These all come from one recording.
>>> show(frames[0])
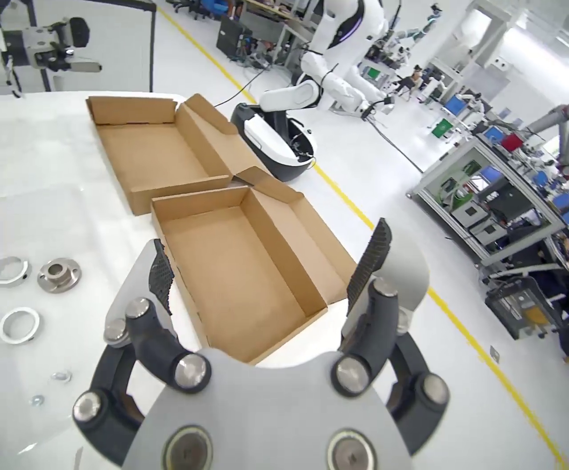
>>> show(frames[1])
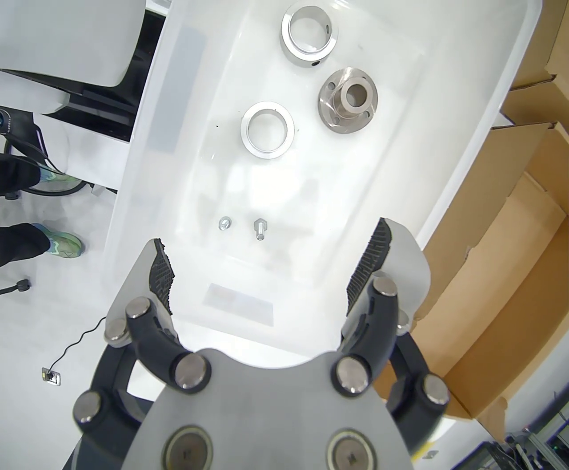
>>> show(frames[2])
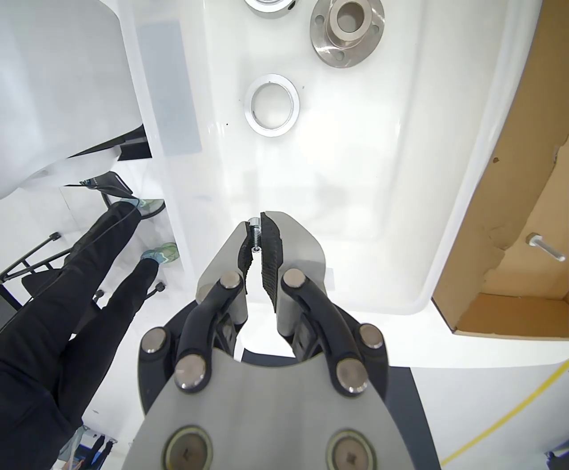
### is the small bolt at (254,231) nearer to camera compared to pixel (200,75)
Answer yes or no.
Yes.

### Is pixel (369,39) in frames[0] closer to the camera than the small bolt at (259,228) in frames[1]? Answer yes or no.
No.

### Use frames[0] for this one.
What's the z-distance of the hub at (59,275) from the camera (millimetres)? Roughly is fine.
303 millimetres.

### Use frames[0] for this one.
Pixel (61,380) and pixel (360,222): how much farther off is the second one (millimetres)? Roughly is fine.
1756 millimetres.

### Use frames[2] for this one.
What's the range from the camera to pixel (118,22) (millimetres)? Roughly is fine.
220 millimetres.

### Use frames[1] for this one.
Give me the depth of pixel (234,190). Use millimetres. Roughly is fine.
220 millimetres.

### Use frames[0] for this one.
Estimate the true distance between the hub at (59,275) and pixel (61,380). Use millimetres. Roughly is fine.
142 millimetres.

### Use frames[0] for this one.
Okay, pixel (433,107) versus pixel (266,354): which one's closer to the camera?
Pixel (266,354).

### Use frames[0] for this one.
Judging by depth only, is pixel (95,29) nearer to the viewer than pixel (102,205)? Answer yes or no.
No.

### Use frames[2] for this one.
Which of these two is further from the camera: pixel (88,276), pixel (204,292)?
Pixel (88,276).

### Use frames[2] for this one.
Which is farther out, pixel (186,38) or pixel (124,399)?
Pixel (124,399).

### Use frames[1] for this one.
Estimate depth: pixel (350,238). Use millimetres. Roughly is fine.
244 millimetres.

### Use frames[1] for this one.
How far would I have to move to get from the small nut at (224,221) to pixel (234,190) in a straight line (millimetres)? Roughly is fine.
34 millimetres.

